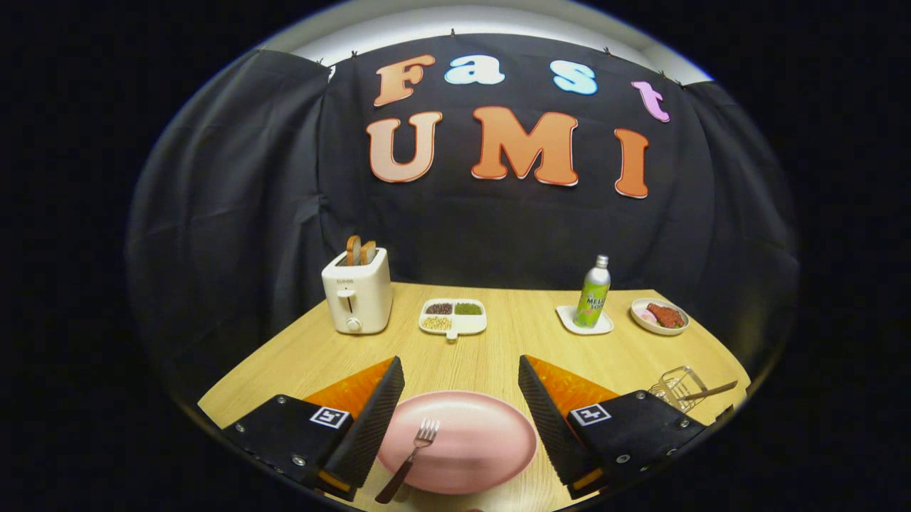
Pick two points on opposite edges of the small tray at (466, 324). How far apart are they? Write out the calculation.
Actual size: about 16.0 cm
Edge pixels: (419, 318), (486, 322)
Size in pixels = sqrt((486 - 419)^2 + (322 - 318)^2) = 67 px
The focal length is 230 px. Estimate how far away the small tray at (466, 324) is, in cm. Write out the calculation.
Depth = focal length * actual size / size in pixels = 230 * 16.0 / 67 = 54.9 cm
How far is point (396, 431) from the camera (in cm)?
22.6
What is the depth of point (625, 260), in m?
0.73
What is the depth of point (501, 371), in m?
0.38
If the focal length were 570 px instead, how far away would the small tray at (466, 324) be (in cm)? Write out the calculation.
Depth = focal length * actual size / size in pixels = 570 * 16.0 / 67 = 136.1 cm
